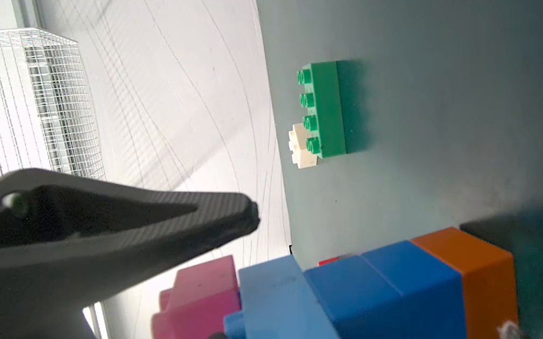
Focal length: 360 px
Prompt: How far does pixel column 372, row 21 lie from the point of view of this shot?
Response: Roughly 0.176 metres.

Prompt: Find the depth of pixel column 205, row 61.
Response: Roughly 0.833 metres.

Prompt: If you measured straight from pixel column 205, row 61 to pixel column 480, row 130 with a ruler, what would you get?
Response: Roughly 0.786 metres.

